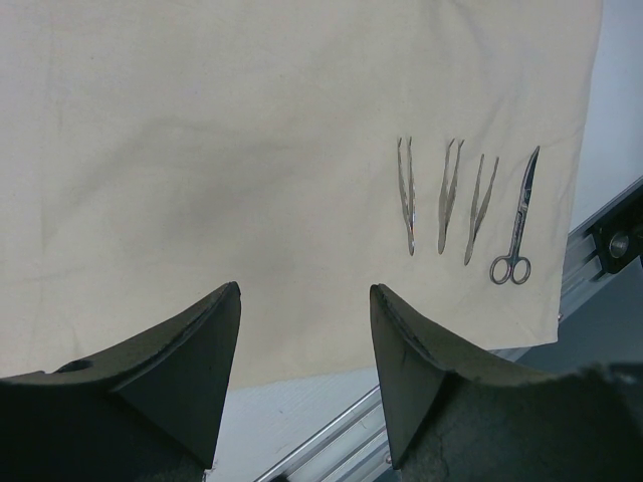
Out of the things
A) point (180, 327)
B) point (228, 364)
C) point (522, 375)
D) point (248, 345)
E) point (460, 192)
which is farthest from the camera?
point (460, 192)

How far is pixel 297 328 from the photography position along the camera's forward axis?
1.079ft

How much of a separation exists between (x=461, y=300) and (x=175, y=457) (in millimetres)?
341

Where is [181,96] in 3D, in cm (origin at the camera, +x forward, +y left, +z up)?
(26.6, 9.4, 10.1)

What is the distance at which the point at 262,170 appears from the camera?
0.965ft

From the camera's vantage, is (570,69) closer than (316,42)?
No

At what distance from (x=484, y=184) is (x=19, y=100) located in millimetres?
359

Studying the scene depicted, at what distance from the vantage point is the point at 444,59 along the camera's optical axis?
0.324 m

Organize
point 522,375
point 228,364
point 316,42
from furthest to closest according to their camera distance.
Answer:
point 316,42, point 228,364, point 522,375

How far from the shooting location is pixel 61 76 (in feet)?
0.793

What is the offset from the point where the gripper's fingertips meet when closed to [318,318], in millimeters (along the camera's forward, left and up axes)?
(184, -5, -45)

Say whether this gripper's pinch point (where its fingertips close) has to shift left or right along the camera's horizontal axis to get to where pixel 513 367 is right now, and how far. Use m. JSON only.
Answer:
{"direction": "right", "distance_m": 0.041}

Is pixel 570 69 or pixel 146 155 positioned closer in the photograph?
pixel 146 155

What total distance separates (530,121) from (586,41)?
9.5 centimetres

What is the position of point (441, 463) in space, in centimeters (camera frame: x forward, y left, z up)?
(7.0, -2.2, -3.9)

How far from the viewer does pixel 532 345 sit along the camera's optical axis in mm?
418

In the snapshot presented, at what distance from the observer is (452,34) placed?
32.3 cm

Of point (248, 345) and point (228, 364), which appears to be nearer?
point (228, 364)

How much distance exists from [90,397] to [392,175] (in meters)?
0.302

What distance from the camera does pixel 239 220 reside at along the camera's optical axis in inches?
11.64

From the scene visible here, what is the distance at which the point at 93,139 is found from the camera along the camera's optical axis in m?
0.254

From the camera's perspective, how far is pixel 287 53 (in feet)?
0.930

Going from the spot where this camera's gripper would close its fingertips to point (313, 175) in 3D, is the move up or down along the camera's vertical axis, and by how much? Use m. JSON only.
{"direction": "up", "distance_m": 0.072}

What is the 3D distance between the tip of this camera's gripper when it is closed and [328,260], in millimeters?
177

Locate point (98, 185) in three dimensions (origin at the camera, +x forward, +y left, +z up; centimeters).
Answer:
(26.0, 14.6, 4.0)

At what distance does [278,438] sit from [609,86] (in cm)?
46.9

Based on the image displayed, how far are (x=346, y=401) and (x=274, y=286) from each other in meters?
0.135
